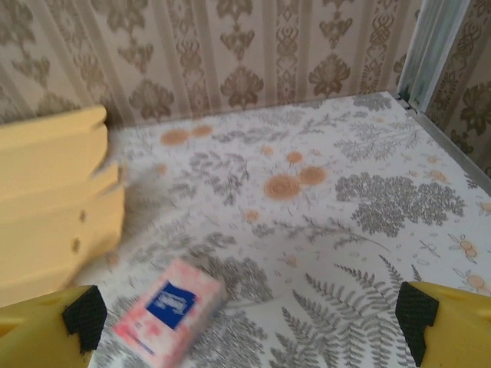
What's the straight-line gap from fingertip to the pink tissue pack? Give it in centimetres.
15.8
